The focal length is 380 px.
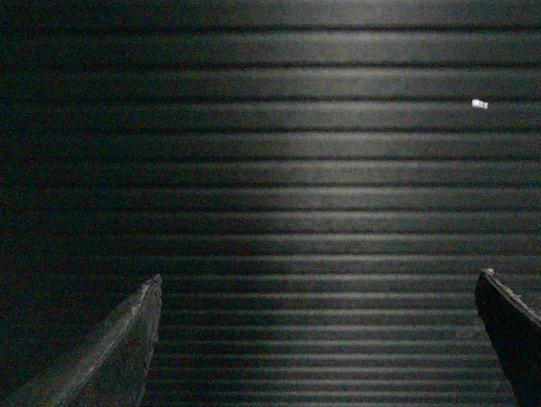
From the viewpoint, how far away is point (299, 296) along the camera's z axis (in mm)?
373

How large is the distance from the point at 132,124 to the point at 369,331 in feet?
0.992

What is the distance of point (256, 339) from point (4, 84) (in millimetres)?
316

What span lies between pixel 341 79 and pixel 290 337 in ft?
0.881

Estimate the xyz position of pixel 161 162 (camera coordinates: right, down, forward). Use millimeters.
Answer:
(-83, -32, 295)

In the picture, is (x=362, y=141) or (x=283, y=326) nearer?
(x=362, y=141)

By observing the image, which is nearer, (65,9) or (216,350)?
(65,9)

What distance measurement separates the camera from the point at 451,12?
0.787 ft

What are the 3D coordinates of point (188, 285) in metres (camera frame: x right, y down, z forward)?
(-0.076, 0.077, 0.358)

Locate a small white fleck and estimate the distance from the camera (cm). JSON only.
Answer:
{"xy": [480, 104], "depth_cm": 27.0}

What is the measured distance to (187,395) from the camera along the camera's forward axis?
0.445m

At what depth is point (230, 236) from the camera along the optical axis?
1.081 ft

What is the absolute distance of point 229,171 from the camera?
30.4 cm

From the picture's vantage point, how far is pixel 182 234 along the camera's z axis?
0.327 metres

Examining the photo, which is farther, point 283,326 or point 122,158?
point 283,326

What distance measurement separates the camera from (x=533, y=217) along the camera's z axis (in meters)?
0.309

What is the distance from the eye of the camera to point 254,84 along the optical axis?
0.884 ft

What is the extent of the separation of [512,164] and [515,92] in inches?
2.22
